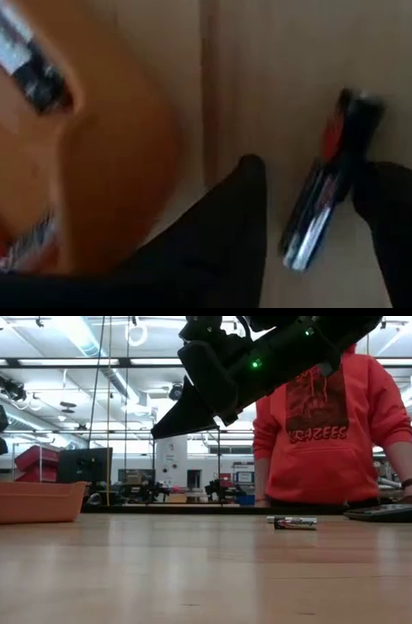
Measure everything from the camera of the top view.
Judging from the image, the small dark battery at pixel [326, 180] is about 2 inches long.
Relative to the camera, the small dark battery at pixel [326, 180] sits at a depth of 4 inches.
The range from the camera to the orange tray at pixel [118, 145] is 4 inches.
